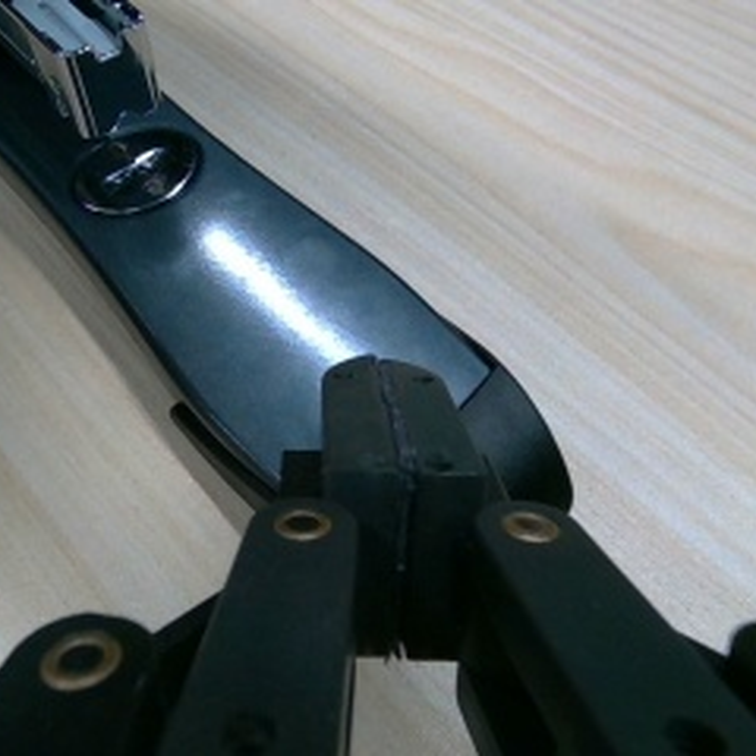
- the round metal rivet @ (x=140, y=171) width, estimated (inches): 1.0
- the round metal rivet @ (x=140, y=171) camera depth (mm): 143
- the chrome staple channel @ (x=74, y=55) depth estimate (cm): 12.1
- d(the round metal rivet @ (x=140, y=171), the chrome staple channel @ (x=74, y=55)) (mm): 27
